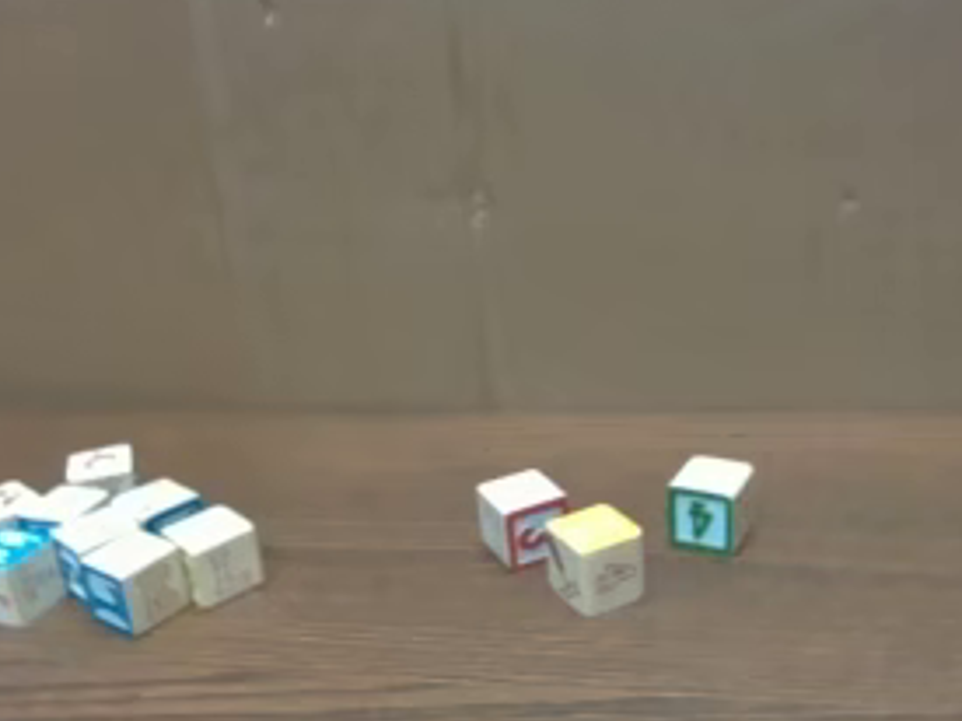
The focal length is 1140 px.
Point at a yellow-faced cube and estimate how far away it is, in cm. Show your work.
Location: (589, 537)
Edges: (594, 505), (594, 614)
Size in the image = 614 − 505 = 109 px
True size ≈ 4.4 cm
Depth = focal length × true size / size in the image = 1140 × 4.4 / 109 = 46.0 cm
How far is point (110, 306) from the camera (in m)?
0.689
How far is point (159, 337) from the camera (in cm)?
69.1
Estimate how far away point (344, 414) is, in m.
0.672
